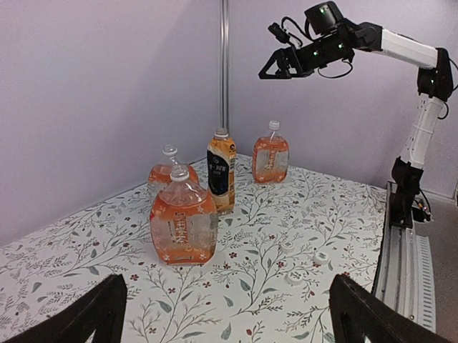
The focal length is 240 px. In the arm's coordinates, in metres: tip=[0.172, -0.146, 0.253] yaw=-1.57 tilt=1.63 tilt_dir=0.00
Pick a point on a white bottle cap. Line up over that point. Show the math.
White bottle cap: pixel (293, 278)
Going straight down, the gripper lands: below the image
Offset right in the image ~ 0.120 m
Offset up in the image ~ 0.224 m
Image right, in the arm's axes = (cos(yaw), sin(yaw)) = (cos(-1.57), sin(-1.57)) = (0.001, -1.000)
Image up, in the arm's axes = (-sin(yaw), cos(yaw)) = (1.000, 0.001)
Move = offset right * image right + offset up * image up = 0.120 * (0.001, -1.000) + 0.224 * (1.000, 0.001) = (0.224, -0.120) m
Goal = tip + move = (0.172, -0.146) + (0.224, -0.120) = (0.396, -0.266) m
Distance to move = sqrt(0.224**2 + (-0.120)**2) = 0.254 m
Lined up to begin with (within 0.02 m)? 0.254 >= 0.02, so no
